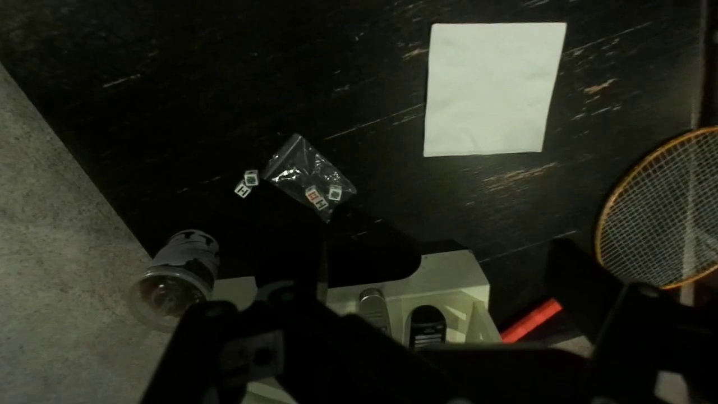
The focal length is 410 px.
Question: Set the gripper width for the dice bag: how wide is it in cm? Roughly is fine.
Answer: I'd estimate 7 centimetres.

Question: From the dice bag at x=309, y=174, how far is the racket at x=662, y=212 in cm? Roughly is fine.
Answer: Best guess: 53 centimetres.

Question: Measure the dice bag for me, longest side. (Unit: cm) Roughly is fine.
Answer: I make the dice bag about 11 centimetres.

